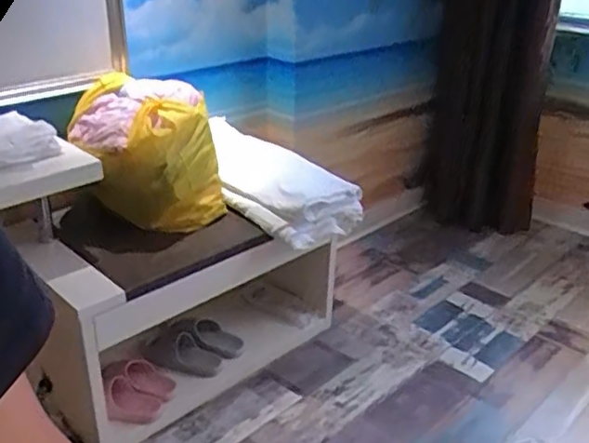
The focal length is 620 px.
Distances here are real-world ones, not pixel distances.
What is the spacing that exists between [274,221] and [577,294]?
1.25m

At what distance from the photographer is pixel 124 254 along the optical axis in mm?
1326

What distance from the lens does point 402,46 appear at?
2.08m

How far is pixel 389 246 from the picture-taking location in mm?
2225

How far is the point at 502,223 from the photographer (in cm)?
233.3

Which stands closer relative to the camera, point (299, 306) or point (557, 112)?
point (299, 306)

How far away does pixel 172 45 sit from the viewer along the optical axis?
58.47 inches

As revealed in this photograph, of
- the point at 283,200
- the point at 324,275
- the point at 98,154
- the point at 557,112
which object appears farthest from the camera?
the point at 557,112

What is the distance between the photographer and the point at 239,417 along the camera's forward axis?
1584 mm

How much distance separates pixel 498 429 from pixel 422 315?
0.49m

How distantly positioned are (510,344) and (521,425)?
0.35 m

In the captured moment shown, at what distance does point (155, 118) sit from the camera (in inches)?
52.24

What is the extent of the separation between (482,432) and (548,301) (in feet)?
2.24

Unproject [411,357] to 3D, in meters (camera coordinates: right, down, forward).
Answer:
(0.337, 0.394, 1.800)

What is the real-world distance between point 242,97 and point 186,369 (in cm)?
76.4

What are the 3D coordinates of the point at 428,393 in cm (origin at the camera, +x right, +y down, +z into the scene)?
(36.4, 46.5, 168.9)

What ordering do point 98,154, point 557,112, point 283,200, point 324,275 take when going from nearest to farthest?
1. point 98,154
2. point 283,200
3. point 324,275
4. point 557,112

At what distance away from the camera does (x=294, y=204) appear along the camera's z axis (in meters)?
1.45

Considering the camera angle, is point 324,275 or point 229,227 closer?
point 229,227

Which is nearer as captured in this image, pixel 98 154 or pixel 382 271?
pixel 98 154

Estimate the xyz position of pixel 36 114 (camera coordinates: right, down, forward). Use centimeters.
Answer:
(-54.2, -22.4, 130.8)

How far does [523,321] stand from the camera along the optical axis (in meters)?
1.93

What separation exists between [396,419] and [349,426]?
4.93 inches
